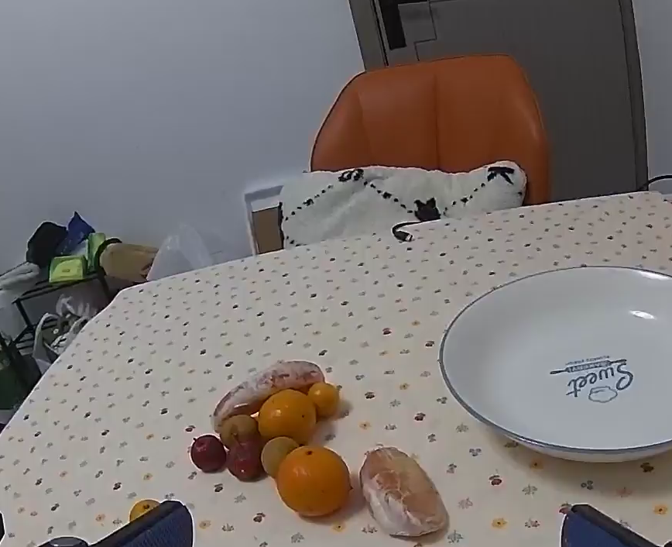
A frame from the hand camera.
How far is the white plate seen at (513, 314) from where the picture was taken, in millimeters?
around 414mm
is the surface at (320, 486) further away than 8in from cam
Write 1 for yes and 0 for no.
1
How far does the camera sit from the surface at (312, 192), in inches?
around 43.0in
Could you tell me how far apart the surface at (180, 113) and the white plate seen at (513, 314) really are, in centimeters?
around 170.7cm
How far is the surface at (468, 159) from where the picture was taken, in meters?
around 1.069m
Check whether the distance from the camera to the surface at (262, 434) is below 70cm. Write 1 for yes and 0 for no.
1
